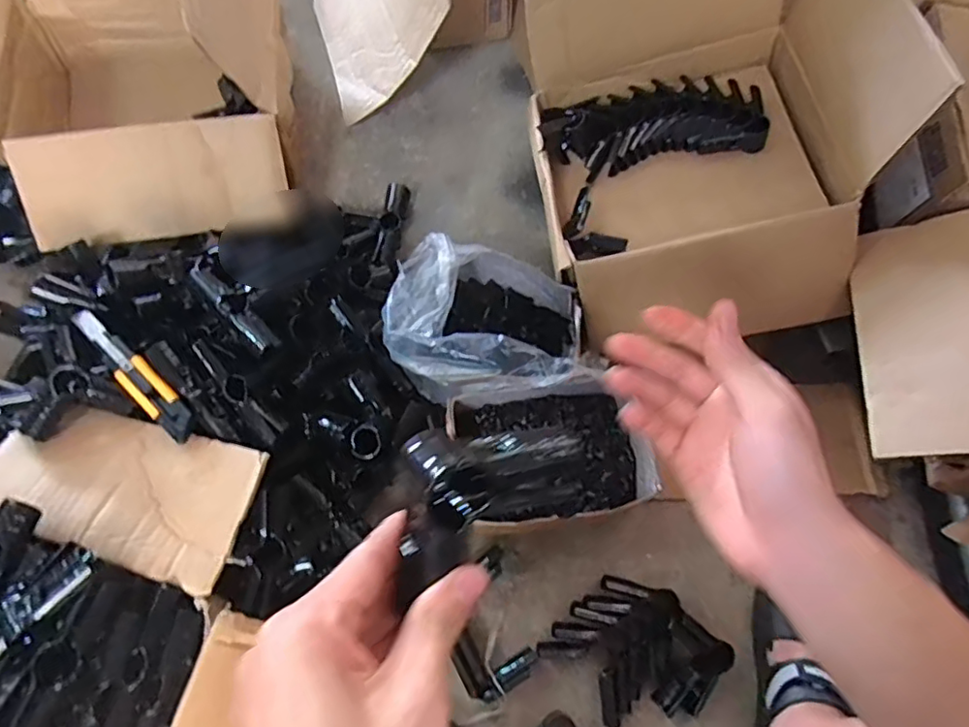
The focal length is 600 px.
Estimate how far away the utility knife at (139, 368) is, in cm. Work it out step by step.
Edges: (75, 312), (190, 434)
Actual span across the line of sight ≈ 17.3 cm
Span in the image = √((190 − 75)² + (434 − 312)²) = 168 px
Depth = focal length × actual span ÷ span in the image = 600 × 17.3 ÷ 168 = 61.8 cm
